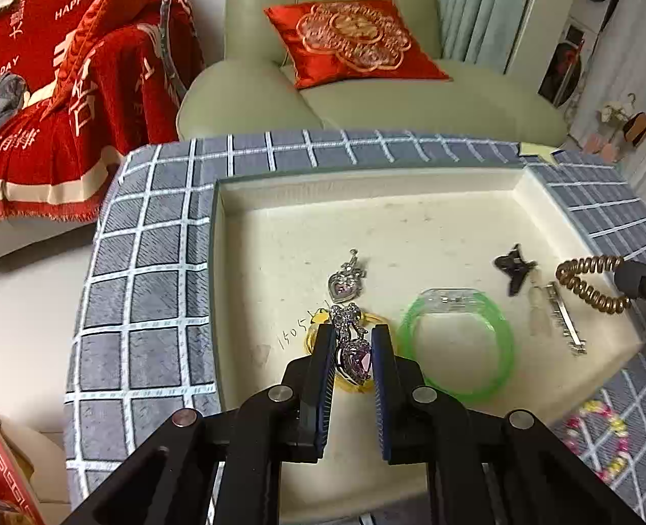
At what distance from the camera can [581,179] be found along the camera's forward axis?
0.328m

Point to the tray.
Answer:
[529, 183]

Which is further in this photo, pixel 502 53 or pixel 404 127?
pixel 502 53

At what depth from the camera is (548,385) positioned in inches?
6.21

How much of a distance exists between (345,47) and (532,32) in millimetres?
808

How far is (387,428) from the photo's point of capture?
72 mm

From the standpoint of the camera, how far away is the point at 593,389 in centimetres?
15.2

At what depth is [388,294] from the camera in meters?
0.197

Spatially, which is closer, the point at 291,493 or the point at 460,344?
the point at 291,493

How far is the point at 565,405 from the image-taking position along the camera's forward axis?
0.149m

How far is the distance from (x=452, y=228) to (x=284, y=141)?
0.185m

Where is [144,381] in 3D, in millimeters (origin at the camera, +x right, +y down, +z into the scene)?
(-105, 69, 152)

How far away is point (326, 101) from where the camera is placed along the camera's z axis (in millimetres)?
589

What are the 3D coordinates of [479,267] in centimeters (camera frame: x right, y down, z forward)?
(11.7, 0.4, 21.5)

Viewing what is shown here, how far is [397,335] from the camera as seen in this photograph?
0.582 ft

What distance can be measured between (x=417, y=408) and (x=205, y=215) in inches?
8.41

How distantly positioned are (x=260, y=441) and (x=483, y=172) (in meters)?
0.278

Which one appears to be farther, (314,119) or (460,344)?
(314,119)
